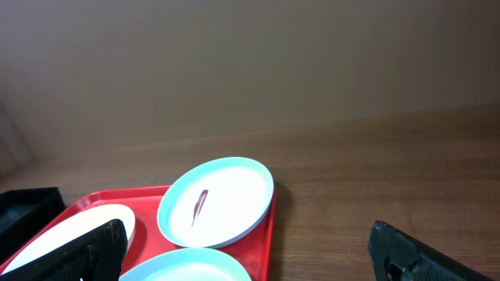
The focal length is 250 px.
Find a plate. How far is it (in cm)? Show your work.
Location: (216, 201)
Endpoints: (161, 231), (271, 176)
Apparent size = sqrt((271 - 161)**2 + (231 - 176)**2) = 123 px
Real size ~ 17.8 cm
Depth = focal length * real size / apparent size = 250 * 17.8 / 123 = 36.2 cm
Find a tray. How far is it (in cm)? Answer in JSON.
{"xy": [251, 249], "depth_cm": 31.4}
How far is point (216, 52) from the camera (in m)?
0.580
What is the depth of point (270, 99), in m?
0.604
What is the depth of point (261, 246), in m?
0.314
